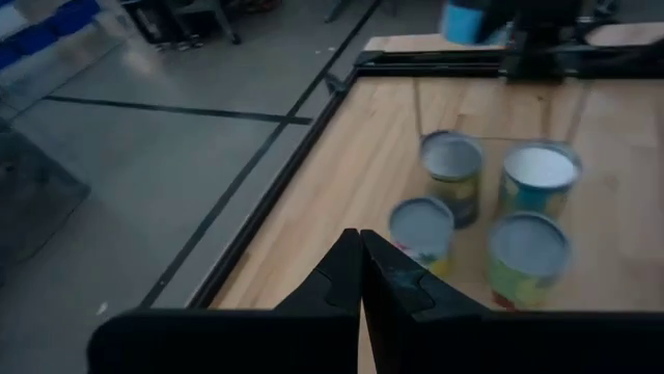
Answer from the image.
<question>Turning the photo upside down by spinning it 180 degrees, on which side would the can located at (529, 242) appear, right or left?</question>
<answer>left</answer>
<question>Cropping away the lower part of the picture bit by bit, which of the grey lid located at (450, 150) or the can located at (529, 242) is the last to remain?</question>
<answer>the grey lid</answer>
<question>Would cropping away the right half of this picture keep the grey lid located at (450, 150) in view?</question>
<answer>no</answer>
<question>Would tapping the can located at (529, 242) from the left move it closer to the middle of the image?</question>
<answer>no</answer>
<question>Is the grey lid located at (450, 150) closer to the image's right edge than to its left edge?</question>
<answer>yes</answer>
